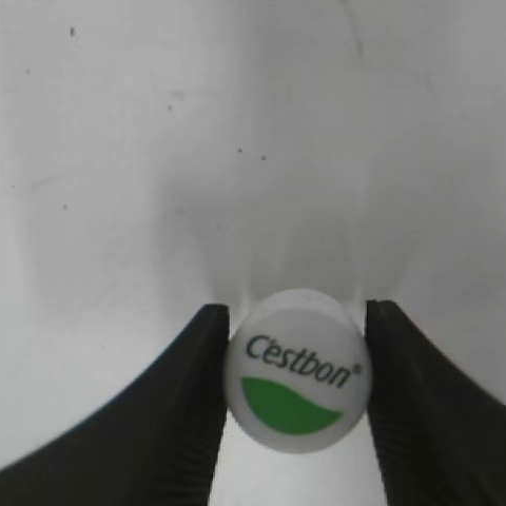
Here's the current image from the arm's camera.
The estimated depth of the white cap from the camera is 11cm.
The white cap has a width of 3cm.
